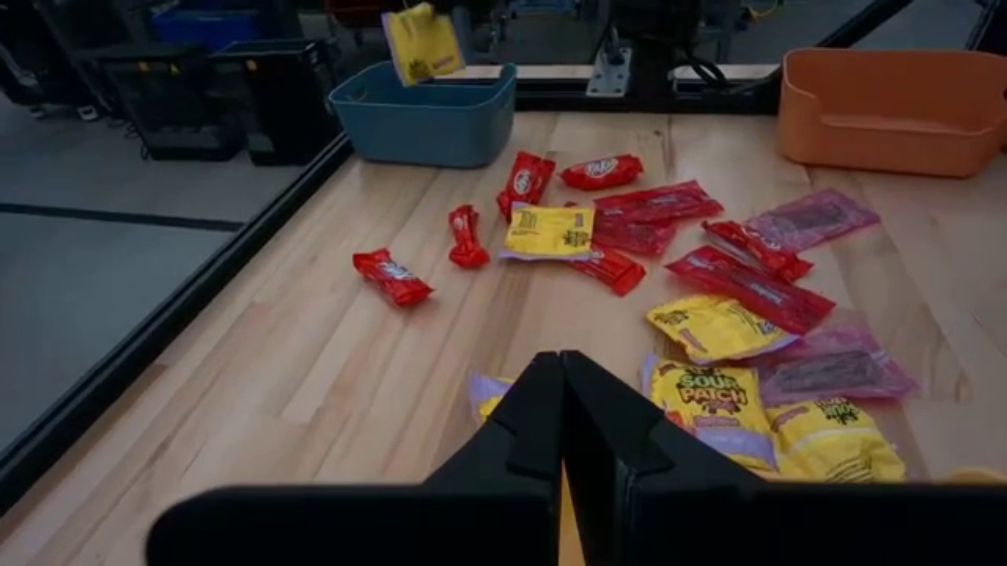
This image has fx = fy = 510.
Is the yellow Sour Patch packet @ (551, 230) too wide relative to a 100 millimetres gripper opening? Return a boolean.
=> False
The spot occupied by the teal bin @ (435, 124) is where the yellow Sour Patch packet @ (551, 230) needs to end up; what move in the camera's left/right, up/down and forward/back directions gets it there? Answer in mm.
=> Left 116 millimetres, up 121 millimetres, forward 81 millimetres
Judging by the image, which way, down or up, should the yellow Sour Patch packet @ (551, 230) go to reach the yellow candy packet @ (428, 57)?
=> Up
